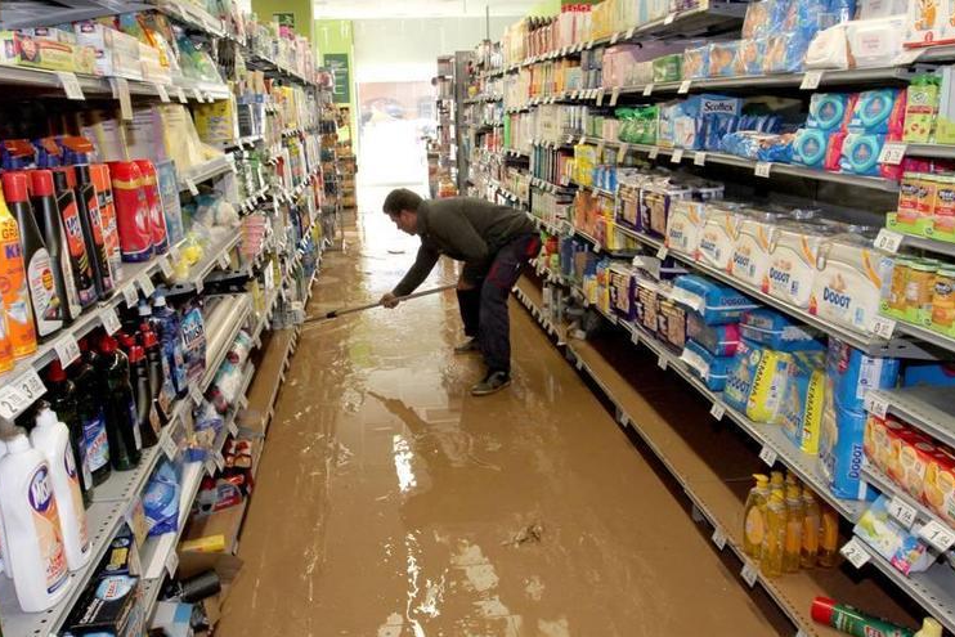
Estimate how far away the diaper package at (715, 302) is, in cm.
326.4
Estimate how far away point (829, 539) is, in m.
2.699
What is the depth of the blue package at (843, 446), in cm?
238.9
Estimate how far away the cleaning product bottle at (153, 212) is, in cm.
248.4
